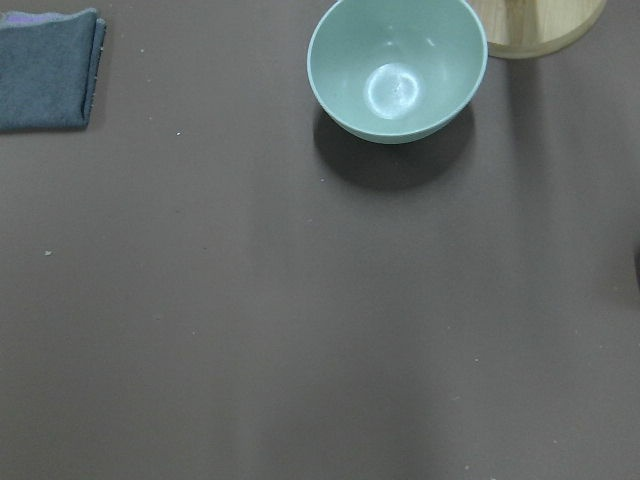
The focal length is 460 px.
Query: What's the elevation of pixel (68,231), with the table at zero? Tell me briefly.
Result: Pixel (68,231) is 0.0 centimetres above the table.
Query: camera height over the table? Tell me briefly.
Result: The lens's height over the table is 37.1 centimetres.
